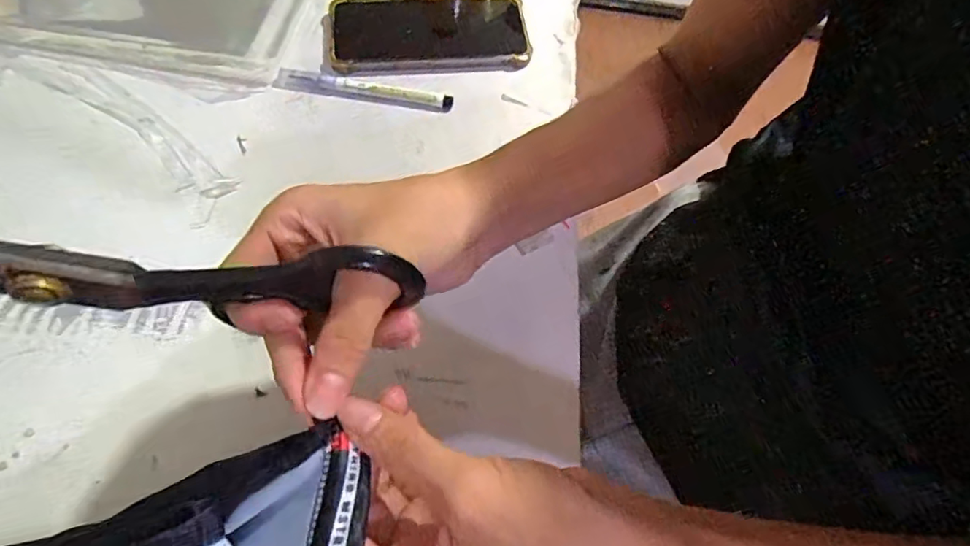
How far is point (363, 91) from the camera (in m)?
0.446
